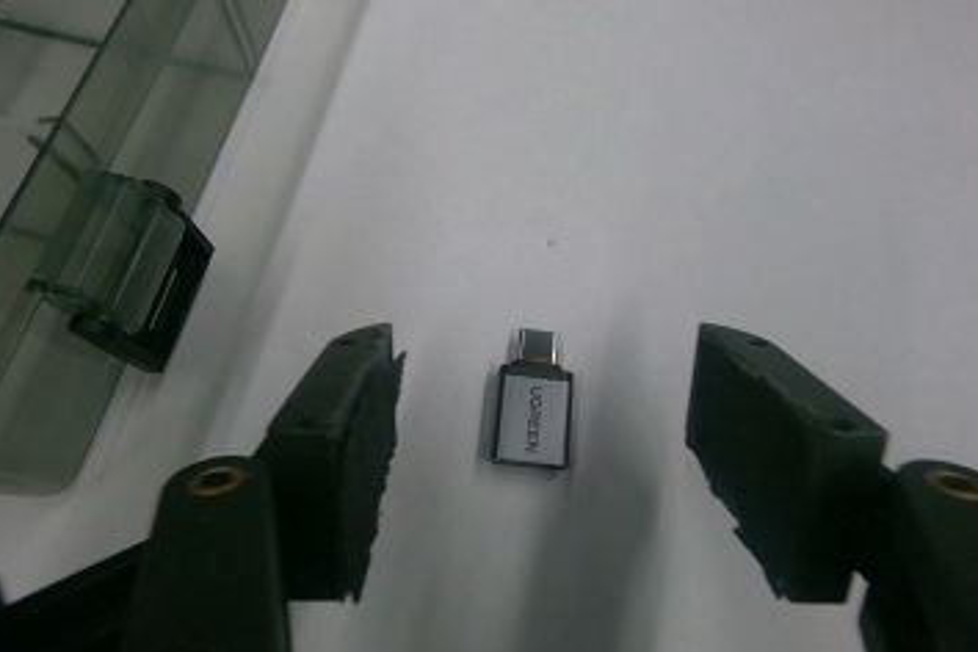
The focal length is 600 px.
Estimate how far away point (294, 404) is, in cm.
7.1
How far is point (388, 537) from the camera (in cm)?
11.3
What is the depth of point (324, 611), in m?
0.108
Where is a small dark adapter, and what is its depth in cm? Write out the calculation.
Position in the image: (534, 410)
Edges: (529, 465), (543, 334)
Apparent size = sqrt((543 - 529)^2 + (465 - 334)^2) = 132 px
Actual size: about 2.7 cm
Depth = focal length * actual size / apparent size = 600 * 2.7 / 132 = 12.3 cm
